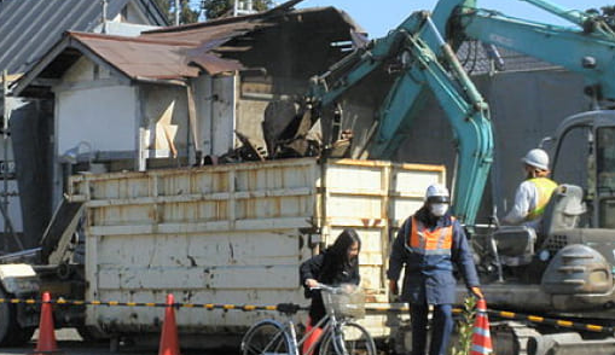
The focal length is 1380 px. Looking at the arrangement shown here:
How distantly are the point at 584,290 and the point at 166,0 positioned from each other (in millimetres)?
32600

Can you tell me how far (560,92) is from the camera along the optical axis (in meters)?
23.1

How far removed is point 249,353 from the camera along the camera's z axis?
13.5 m

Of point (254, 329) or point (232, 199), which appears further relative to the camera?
point (232, 199)

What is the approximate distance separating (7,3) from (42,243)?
16.7 m

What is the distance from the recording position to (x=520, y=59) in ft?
87.2

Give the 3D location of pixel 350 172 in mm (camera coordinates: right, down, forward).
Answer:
(490, -62, 15663)

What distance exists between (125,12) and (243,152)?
51.1 ft

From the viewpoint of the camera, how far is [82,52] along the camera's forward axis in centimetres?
2450

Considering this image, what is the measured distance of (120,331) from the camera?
1783cm

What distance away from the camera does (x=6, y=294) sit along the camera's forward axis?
19224 mm

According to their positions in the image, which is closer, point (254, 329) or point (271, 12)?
point (254, 329)

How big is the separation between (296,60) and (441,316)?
13.0 meters

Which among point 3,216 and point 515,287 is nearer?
point 515,287

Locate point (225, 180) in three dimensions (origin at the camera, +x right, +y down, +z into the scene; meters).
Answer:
(-0.98, 0.04, 16.43)

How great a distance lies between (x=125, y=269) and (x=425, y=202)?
231 inches

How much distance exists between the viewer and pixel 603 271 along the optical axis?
543 inches

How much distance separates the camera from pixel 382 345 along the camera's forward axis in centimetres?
1569

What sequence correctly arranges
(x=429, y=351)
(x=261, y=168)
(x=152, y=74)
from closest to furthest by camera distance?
1. (x=429, y=351)
2. (x=261, y=168)
3. (x=152, y=74)

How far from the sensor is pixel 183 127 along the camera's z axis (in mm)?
24561

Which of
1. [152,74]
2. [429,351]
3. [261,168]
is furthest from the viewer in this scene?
[152,74]

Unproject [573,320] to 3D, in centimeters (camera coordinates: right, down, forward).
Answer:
(279, 150, 1472)

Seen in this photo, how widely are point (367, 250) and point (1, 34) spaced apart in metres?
20.2
